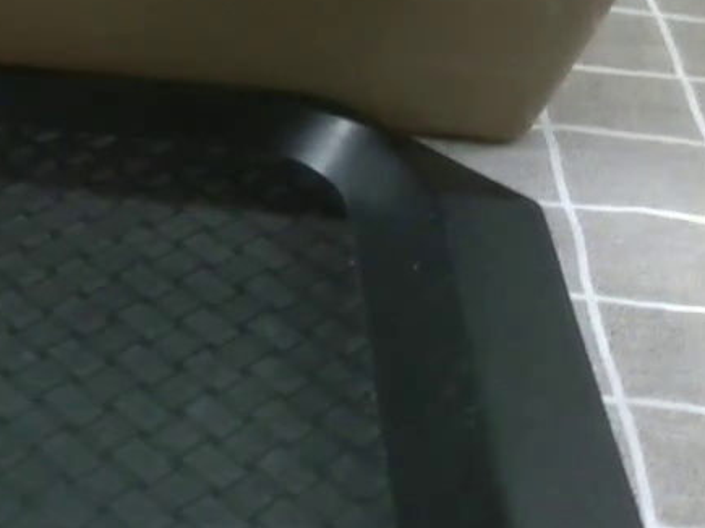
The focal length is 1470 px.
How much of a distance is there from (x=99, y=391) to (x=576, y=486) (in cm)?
9.7

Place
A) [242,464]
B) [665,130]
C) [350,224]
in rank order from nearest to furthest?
[242,464]
[350,224]
[665,130]

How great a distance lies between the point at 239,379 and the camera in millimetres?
304

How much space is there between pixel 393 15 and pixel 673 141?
0.321 ft

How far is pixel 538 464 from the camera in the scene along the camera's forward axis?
0.874 ft

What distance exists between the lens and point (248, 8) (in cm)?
37.2

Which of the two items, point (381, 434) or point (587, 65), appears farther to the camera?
point (587, 65)

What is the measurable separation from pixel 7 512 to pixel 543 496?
0.097 metres

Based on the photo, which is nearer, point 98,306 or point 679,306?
point 98,306

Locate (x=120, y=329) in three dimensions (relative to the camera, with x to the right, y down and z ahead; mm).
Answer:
(-49, 14, 310)

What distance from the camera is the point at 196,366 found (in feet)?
1.002

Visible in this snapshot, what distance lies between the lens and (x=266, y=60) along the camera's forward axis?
1.271 feet

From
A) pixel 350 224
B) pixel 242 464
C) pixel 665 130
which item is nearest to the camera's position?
pixel 242 464

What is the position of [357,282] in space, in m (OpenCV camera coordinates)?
(0.001, 0.004, 0.338)

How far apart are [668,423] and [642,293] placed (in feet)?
0.151

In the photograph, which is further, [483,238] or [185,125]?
[185,125]

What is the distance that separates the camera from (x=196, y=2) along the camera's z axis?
0.371 metres

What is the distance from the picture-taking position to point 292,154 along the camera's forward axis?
375mm

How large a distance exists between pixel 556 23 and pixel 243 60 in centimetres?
8.0

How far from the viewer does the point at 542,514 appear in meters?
0.256

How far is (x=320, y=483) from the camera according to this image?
28.4 centimetres

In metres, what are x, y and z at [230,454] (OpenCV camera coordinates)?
(-0.024, 0.037, 0.287)

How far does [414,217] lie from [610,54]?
148 millimetres
